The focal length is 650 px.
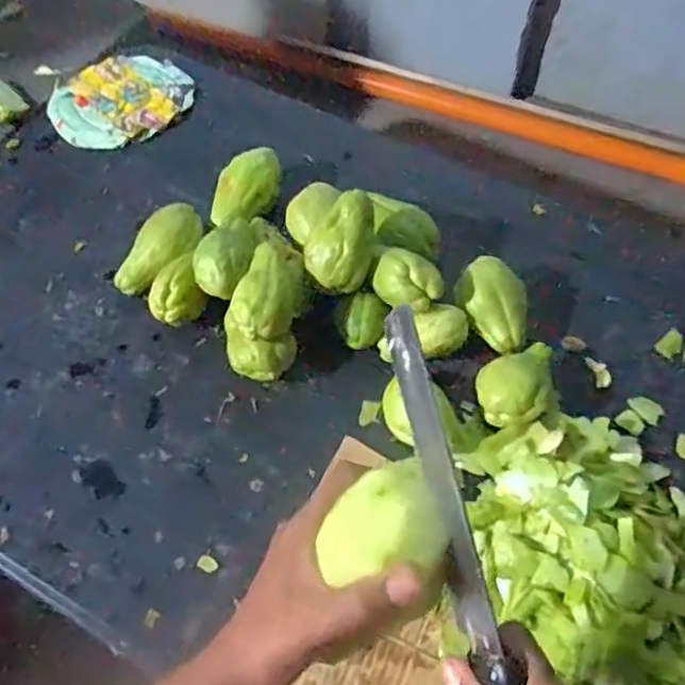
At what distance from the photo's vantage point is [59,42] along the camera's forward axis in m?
1.256

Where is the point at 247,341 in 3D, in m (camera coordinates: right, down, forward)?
(-0.103, -0.001, 0.707)

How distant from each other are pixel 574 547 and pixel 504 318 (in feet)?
0.856

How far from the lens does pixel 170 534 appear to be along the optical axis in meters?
0.663

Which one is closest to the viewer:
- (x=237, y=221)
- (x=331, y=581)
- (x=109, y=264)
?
(x=331, y=581)

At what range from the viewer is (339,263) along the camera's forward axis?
2.364ft

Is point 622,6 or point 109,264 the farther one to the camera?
point 622,6

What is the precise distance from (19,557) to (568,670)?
21.09 inches

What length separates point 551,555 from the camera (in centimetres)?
62.1

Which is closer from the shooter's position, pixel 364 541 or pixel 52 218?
pixel 364 541

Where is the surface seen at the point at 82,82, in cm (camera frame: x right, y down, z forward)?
(-42.5, -42.5, 106.6)

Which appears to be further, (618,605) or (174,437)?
(174,437)

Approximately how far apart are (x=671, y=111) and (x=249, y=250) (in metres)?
1.311

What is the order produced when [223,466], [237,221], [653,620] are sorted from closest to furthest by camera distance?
[653,620] < [223,466] < [237,221]

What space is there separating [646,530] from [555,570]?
3.93 inches

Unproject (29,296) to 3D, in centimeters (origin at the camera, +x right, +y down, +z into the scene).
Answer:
(-39.9, -5.9, 83.1)

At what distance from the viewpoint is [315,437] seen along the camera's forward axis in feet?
2.310

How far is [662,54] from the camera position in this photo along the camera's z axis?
1554 millimetres

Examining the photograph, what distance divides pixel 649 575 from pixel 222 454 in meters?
0.437

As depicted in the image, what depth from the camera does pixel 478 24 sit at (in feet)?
5.573

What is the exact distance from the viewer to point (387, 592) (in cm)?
31.3

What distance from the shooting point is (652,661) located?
576 millimetres

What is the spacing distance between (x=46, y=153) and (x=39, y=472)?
0.521 meters
